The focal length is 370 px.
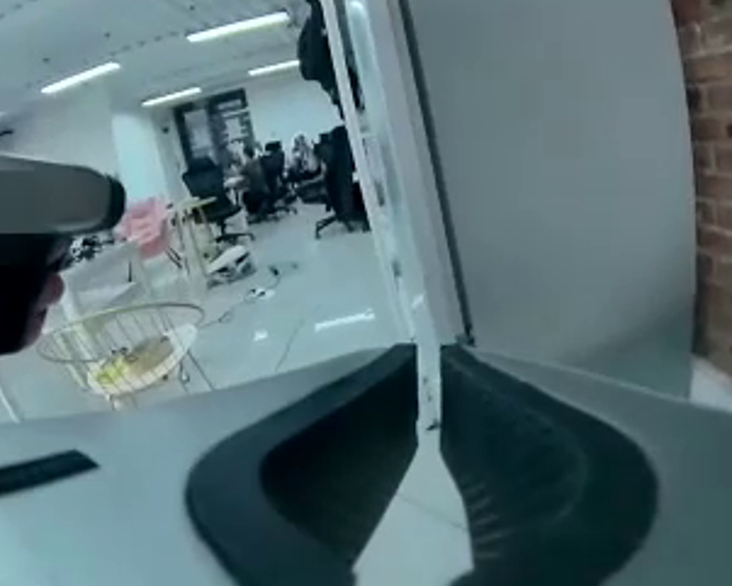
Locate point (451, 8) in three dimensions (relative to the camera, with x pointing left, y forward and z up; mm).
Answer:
(-104, 371, 367)

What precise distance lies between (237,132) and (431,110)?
4382mm

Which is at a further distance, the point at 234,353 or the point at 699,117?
the point at 234,353

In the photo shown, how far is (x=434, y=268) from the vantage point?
1.696 feet

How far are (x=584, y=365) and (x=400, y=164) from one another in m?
0.499

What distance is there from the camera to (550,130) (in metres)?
0.444

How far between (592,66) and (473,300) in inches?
15.93

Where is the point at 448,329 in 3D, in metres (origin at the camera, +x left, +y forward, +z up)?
(-0.122, 0.561, -0.058)

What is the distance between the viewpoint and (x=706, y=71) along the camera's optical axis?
1.322 ft

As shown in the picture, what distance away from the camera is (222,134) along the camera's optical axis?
4.129m

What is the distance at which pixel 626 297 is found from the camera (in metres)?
0.571

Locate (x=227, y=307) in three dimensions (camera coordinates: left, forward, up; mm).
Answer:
(1047, 2855, -140)

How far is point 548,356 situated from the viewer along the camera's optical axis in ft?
1.979

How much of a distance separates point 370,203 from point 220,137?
13.019 feet

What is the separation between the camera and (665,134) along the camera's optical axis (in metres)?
0.451

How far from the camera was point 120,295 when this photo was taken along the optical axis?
1594 mm

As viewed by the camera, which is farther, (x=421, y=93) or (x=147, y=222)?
(x=147, y=222)

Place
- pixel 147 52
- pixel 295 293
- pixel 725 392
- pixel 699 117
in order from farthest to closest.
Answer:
pixel 147 52
pixel 295 293
pixel 725 392
pixel 699 117

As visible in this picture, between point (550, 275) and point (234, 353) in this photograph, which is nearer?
point (550, 275)

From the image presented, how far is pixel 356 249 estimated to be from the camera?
10.852ft

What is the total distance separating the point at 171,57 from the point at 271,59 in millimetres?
1240

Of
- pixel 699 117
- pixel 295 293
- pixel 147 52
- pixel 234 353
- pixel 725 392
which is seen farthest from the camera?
pixel 147 52

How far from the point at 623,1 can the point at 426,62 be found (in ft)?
1.173
